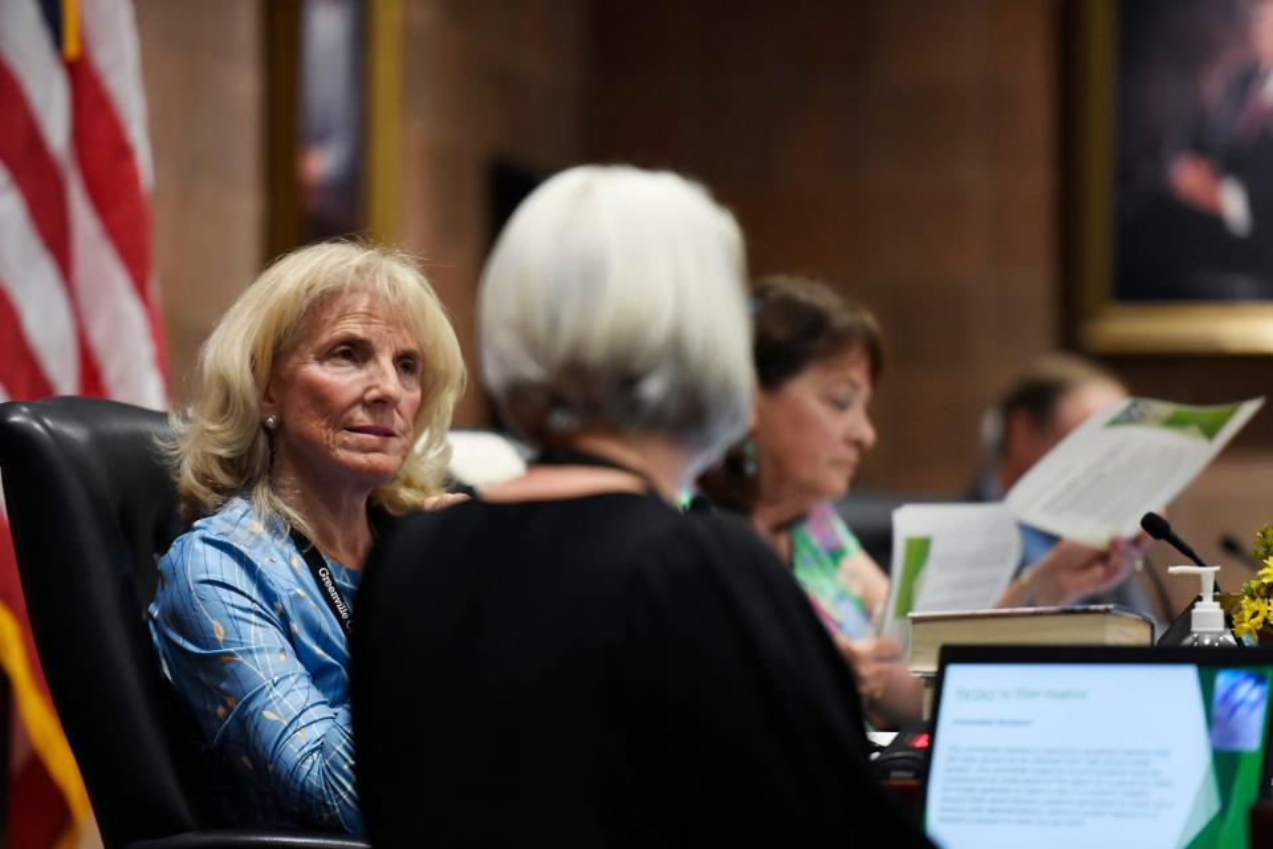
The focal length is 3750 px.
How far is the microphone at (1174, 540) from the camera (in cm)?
485.2
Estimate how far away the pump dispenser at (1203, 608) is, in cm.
455.5
